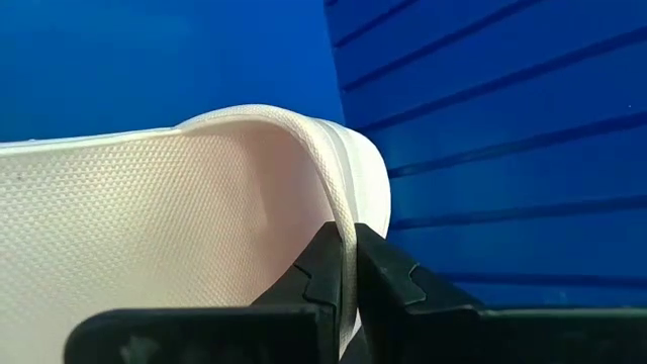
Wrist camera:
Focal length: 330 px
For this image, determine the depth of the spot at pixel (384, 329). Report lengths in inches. 2.7 inches
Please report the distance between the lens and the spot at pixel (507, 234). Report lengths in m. 0.160 metres
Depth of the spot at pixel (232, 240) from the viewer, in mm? 134 millimetres
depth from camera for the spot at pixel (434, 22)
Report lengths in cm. 17.7 centimetres
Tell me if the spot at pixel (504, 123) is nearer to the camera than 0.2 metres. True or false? true
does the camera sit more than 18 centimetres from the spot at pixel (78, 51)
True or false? false
